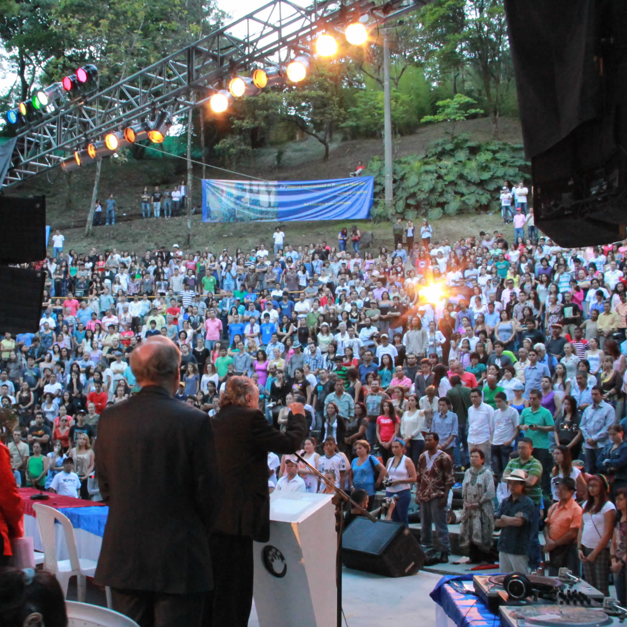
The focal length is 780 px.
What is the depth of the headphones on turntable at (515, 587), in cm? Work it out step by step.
Edges: (503, 585), (531, 585)
True span ≈ 9.8 cm
Span in pixels = 531 - 503 = 28 px
Depth = focal length * true span / span in pixels = 780 * 9.8 / 28 = 273.0 cm
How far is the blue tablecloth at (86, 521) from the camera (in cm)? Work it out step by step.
Edges: (57, 508), (108, 508)
True span ≈ 37.4 cm
Span in pixels = 108 - 57 = 51 px
Depth = focal length * true span / span in pixels = 780 * 37.4 / 51 = 572.0 cm
